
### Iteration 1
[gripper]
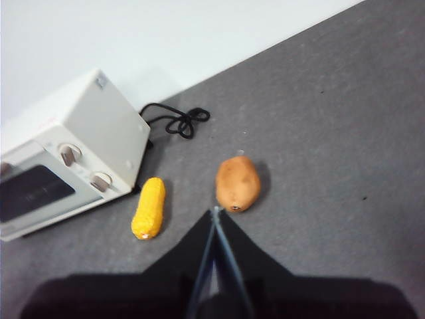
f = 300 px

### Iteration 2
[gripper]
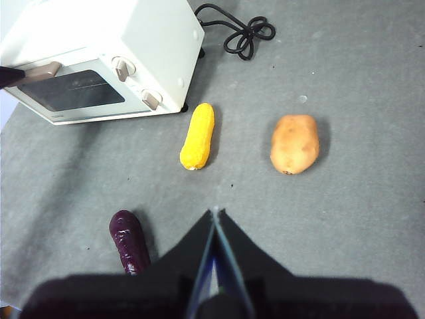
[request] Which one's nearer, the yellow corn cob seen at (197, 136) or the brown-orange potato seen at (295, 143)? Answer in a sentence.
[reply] Depth-wise, of the yellow corn cob seen at (197, 136) and the brown-orange potato seen at (295, 143), the nearer is the brown-orange potato.
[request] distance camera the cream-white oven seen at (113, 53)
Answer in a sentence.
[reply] The cream-white oven seen at (113, 53) has a depth from the camera of 443 mm.

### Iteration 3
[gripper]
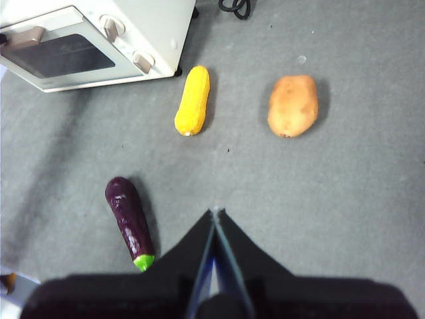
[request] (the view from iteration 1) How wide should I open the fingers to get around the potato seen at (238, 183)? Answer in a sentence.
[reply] Side to side, the width of the potato seen at (238, 183) is about 64 mm.
